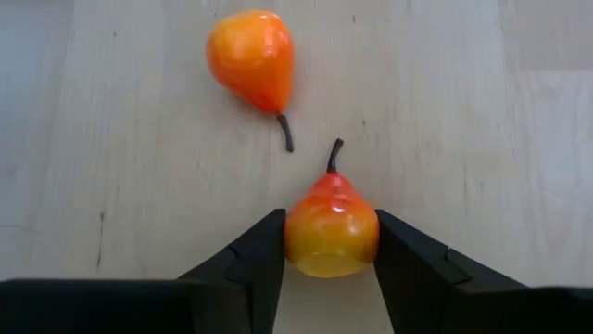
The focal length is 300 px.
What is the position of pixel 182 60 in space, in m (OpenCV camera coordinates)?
(-0.050, -0.047, 0.128)

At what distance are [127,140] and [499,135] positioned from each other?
148 mm

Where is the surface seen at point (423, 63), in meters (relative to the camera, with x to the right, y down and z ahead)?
(0.051, -0.043, 0.121)

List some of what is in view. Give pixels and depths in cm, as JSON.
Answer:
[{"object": "orange-yellow pear", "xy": [331, 227], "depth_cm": 8.5}]

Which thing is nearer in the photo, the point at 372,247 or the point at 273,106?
the point at 372,247

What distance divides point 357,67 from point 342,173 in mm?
45

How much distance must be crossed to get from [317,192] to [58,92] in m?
0.12

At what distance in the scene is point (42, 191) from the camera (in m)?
0.12

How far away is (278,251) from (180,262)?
5.0cm

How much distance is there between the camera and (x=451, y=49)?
0.12m

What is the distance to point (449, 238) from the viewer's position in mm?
108

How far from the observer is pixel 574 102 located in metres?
0.12

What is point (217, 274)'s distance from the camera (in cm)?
6.1

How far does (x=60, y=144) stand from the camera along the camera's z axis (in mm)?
125

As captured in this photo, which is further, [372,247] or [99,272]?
[99,272]

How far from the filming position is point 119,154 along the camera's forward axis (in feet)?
0.40

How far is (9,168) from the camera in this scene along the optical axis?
124mm
